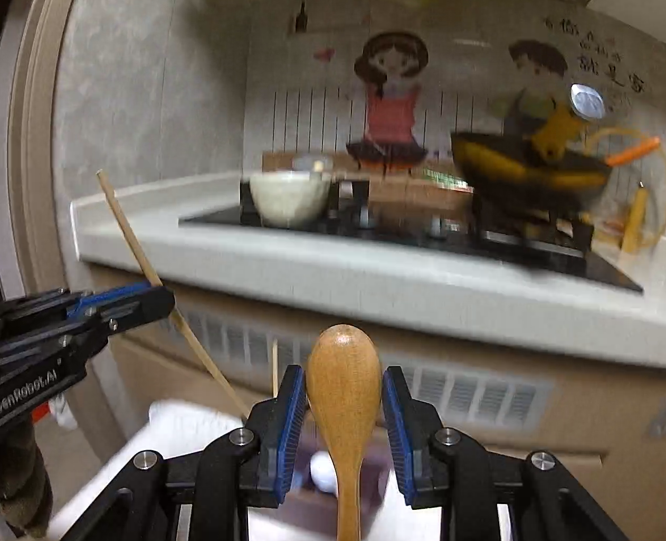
> Of the wooden spoon at (343,396) and the spot at pixel (437,370), which sits deeper in the scene?
I think the spot at pixel (437,370).
> If you stretched a string from the spot at pixel (411,474) straight to the wooden spoon at (343,396), how long would it be?
They're about 4.8 cm apart.
> Which is farther out, the spot at pixel (549,497) or the spot at pixel (582,263)?
The spot at pixel (582,263), it's more distant.
